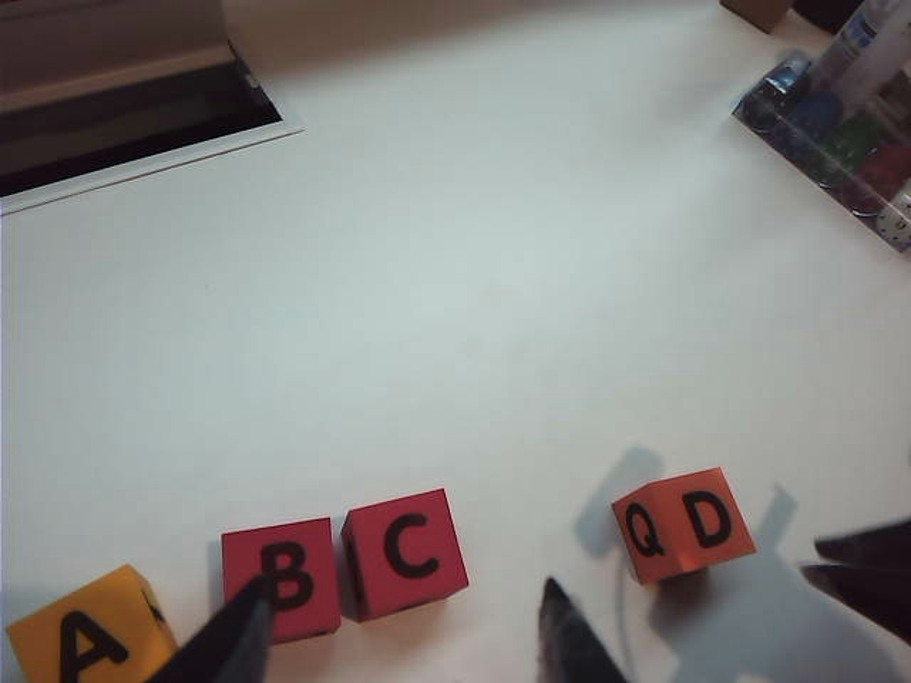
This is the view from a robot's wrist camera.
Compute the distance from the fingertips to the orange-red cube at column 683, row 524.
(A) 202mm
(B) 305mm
(B)
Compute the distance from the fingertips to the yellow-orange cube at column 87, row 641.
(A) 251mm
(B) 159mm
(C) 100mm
(A)
